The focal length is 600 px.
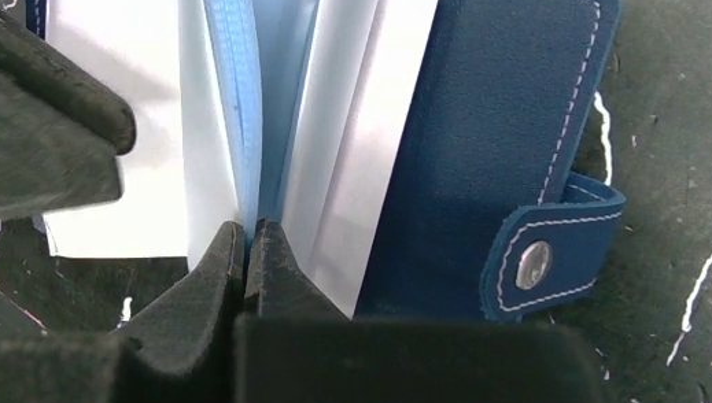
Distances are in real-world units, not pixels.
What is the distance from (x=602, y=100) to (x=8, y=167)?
0.14 metres

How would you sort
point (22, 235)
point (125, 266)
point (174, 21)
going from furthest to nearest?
point (22, 235)
point (125, 266)
point (174, 21)

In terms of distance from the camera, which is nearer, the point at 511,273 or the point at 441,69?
the point at 511,273

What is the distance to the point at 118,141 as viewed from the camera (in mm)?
130

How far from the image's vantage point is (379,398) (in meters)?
0.03

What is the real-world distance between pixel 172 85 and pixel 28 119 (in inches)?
1.67

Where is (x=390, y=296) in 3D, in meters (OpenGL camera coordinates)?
(0.008, -0.024, -0.158)

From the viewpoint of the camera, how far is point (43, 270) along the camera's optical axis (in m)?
0.24

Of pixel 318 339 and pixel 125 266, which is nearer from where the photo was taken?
pixel 318 339

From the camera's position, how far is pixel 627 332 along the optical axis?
161 millimetres

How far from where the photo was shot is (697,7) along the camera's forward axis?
0.14m

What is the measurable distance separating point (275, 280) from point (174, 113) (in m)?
0.07

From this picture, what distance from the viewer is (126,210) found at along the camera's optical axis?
0.16 meters

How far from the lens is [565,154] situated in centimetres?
14.1

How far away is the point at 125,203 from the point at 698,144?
141mm

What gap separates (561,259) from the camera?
13.0 centimetres

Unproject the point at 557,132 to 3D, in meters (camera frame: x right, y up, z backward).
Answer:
(0.045, 0.016, -0.141)

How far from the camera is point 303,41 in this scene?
130mm

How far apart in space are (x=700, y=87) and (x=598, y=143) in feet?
0.08

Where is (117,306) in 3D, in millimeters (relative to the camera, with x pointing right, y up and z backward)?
(-96, -42, -232)

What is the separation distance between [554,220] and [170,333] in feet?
0.26

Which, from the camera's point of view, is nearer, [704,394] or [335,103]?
[335,103]

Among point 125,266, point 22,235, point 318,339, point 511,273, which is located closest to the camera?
point 318,339
